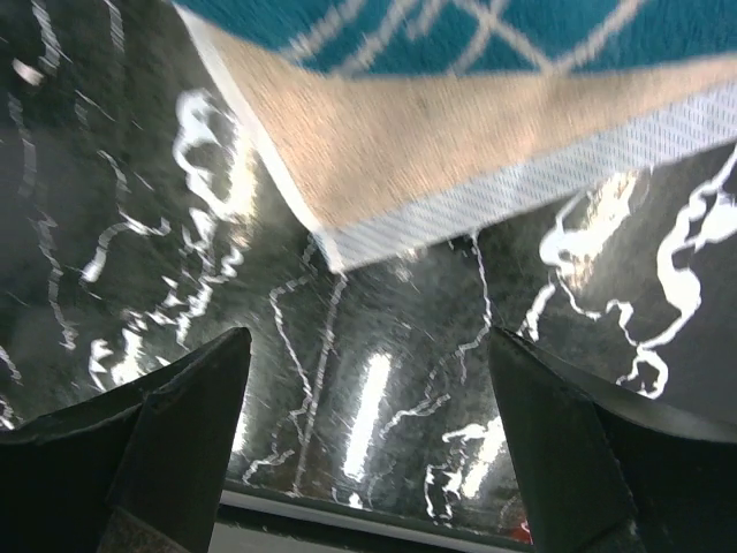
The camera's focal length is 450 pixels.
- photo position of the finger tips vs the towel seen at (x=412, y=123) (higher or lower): Lower.
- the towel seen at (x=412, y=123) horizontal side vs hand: Right.
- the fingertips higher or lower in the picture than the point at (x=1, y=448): Higher.
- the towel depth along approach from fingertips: 4.7 centimeters.
